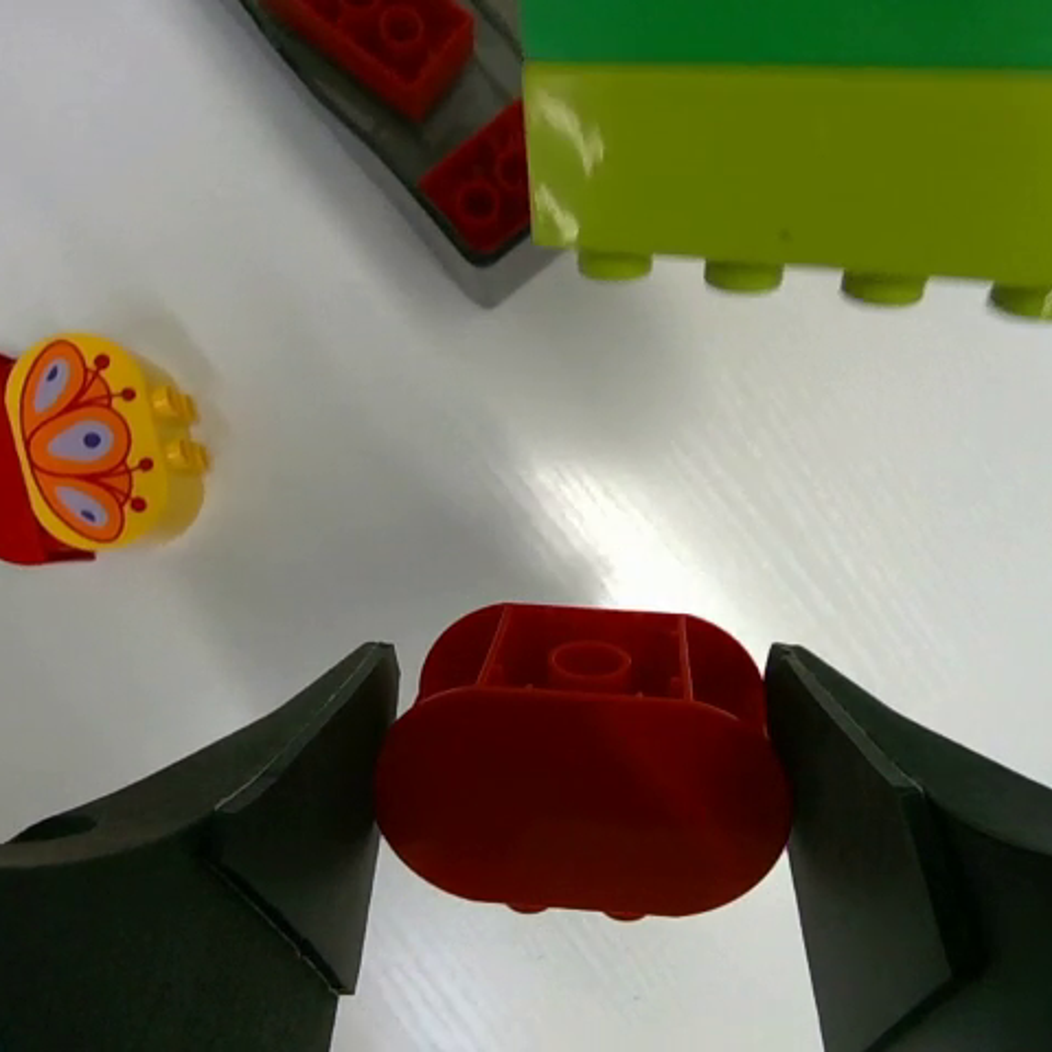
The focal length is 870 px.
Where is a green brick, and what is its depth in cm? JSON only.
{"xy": [906, 33], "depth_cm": 7.8}
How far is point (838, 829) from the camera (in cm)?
10.6
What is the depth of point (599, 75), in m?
0.086
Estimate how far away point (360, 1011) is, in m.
0.285
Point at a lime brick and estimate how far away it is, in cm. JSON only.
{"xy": [1018, 180], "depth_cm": 8.2}
